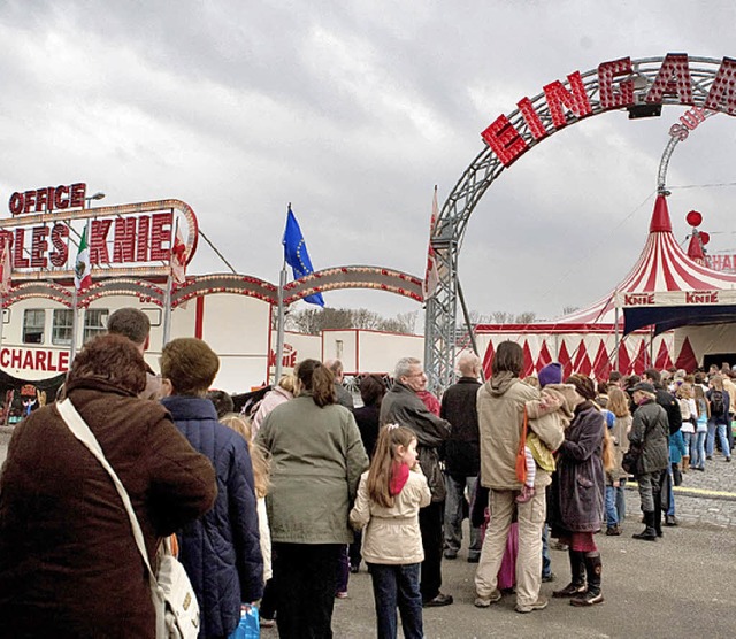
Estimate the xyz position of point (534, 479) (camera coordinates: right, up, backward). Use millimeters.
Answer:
(1276, -1232, -5430)

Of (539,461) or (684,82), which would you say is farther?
(684,82)

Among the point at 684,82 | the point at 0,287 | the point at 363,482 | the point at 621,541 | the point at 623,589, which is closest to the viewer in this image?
the point at 363,482

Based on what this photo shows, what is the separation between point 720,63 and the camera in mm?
12961

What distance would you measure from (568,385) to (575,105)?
955 cm

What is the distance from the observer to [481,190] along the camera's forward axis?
1455cm

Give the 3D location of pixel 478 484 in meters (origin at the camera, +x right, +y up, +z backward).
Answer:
(0.96, -1.43, -6.14)

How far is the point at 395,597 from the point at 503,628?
125cm

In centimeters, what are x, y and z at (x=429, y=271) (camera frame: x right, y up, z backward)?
(127, 99, -1460)

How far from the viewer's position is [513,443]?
5.50 meters

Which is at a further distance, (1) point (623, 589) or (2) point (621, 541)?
(2) point (621, 541)

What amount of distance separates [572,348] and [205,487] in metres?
20.9

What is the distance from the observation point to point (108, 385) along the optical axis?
2.38 m

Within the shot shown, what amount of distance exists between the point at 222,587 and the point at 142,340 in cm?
126

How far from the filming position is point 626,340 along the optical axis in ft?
73.1

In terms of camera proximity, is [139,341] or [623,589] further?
[623,589]

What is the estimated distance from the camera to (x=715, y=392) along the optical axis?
44.0 ft

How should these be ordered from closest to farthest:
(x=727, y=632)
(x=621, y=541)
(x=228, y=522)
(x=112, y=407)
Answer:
(x=112, y=407) → (x=228, y=522) → (x=727, y=632) → (x=621, y=541)

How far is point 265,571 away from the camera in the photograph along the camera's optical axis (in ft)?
11.8

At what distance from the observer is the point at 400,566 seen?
4379mm

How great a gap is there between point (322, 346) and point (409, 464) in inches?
1079

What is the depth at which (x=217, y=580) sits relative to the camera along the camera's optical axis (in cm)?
305

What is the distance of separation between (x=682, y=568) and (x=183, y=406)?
5700 mm
